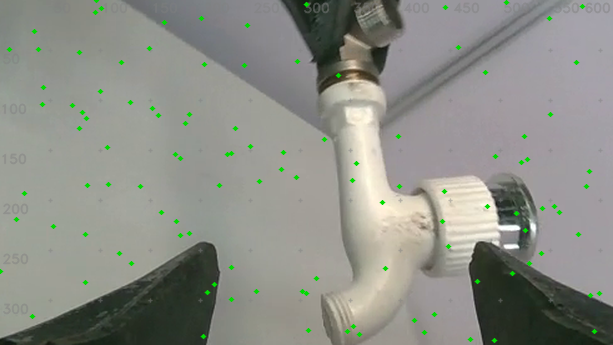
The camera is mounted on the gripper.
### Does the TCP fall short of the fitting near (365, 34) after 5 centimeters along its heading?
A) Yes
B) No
A)

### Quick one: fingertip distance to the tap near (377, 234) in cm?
2.8 centimeters

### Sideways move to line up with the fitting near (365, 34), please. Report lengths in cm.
0.9 centimeters to the right

